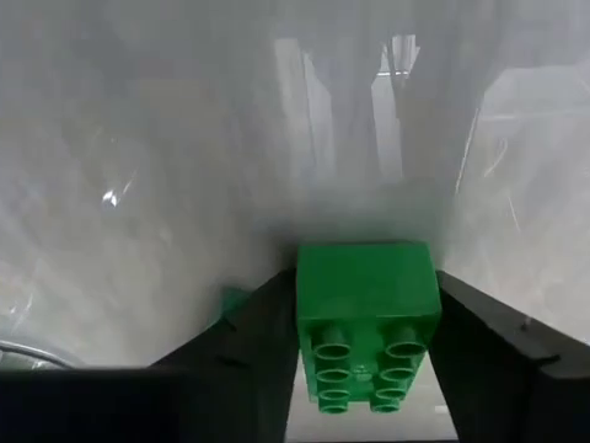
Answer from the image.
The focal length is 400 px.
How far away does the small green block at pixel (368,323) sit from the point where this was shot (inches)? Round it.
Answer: Depth: 3 inches.
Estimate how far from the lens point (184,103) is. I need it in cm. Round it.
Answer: That's 7 centimetres.
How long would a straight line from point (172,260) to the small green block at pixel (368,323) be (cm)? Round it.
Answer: About 5 centimetres apart.
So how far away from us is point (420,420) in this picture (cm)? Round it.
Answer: Point (420,420) sits about 21 centimetres away.
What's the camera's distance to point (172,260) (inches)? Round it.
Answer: Estimated at 4 inches.
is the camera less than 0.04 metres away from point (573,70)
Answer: Nope.
